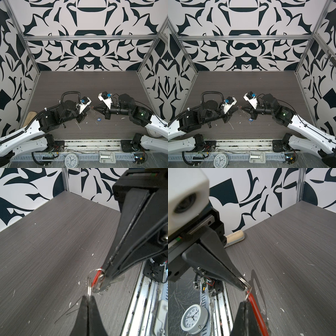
The side of the gripper that the round alarm clock @ x=192, y=317 is on is the left.
The slim rectangular red plastic tag @ x=257, y=311 is positioned to the gripper's right.
The approach-axis offset between the TCP and the round alarm clock @ x=192, y=317 is fifteen centimetres.
